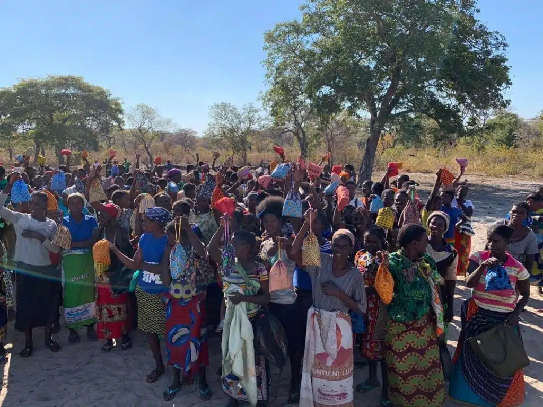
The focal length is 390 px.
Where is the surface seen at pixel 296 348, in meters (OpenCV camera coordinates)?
(0.21, 1.19, 3.20)

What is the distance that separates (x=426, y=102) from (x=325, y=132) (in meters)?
7.92

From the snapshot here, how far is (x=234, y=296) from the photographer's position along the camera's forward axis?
9.53ft

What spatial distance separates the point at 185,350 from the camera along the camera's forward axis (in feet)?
10.7

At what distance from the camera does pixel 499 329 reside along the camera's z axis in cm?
294

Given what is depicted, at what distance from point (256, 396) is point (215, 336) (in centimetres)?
135

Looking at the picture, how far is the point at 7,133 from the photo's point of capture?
2416cm

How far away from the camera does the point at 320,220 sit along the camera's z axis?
324cm

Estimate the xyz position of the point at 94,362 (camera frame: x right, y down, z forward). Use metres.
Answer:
(-1.79, 1.60, 3.93)

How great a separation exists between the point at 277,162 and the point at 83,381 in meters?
5.72

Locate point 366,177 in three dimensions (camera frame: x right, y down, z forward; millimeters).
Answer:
(4095, -1136, 16875)

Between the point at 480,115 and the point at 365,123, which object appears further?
the point at 365,123

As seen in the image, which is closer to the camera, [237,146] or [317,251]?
[317,251]

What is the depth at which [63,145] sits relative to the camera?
83.1 ft

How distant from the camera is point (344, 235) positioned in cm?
284

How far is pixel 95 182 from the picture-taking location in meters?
4.34

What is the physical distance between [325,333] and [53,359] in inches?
114

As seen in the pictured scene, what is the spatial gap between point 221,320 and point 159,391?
887mm

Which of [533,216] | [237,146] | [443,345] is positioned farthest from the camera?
[237,146]

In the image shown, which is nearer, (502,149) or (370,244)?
(370,244)

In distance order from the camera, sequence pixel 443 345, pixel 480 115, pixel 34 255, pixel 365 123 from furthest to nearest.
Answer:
pixel 365 123
pixel 480 115
pixel 34 255
pixel 443 345

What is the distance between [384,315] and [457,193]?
11.5 feet

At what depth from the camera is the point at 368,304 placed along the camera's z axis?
3223mm
